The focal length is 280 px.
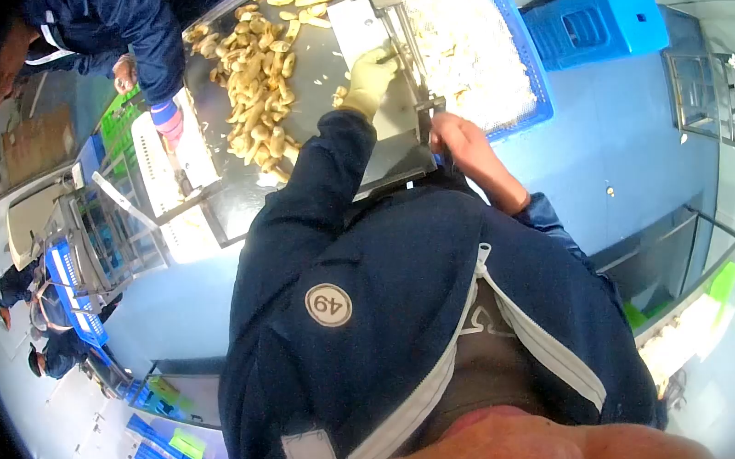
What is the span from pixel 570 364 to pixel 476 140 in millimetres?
289

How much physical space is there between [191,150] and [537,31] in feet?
4.406

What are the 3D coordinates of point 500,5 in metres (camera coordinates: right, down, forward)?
(0.356, -0.638, 0.544)

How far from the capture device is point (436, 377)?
0.131 m

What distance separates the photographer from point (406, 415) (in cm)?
12.2

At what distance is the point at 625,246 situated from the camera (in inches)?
47.54

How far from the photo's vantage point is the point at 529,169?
4.164 feet

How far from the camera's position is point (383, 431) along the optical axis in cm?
11.8

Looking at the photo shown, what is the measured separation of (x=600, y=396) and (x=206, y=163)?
0.782 meters

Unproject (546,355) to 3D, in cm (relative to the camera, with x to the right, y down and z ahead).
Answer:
(9.7, 7.2, 12.3)

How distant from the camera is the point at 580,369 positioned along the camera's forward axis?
0.367 feet

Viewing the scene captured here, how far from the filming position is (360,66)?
41.0cm

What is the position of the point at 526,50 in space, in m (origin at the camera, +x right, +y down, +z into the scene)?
(0.434, -0.507, 0.582)

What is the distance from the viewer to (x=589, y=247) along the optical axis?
1302mm

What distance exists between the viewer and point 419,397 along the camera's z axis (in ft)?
0.412
